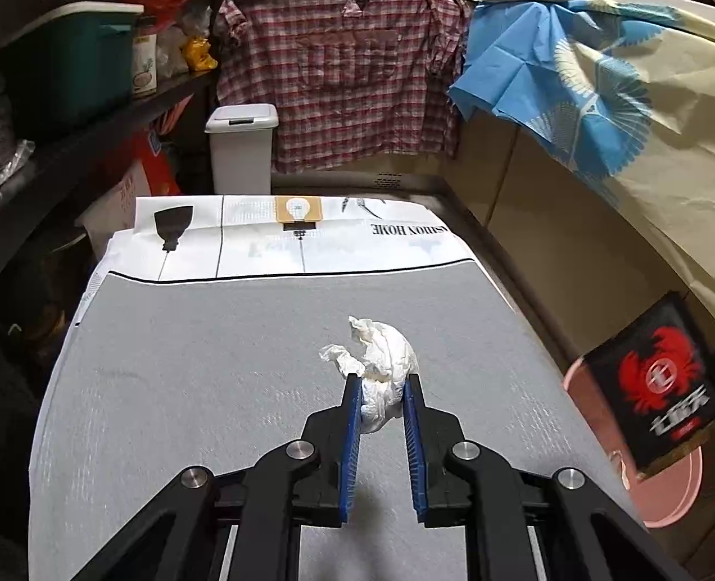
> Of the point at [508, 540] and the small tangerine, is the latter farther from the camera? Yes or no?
not in the image
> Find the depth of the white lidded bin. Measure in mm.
833 mm
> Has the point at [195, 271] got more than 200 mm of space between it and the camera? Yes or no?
yes
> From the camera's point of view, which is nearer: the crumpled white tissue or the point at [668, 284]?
the crumpled white tissue
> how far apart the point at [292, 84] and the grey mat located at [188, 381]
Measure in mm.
982 mm
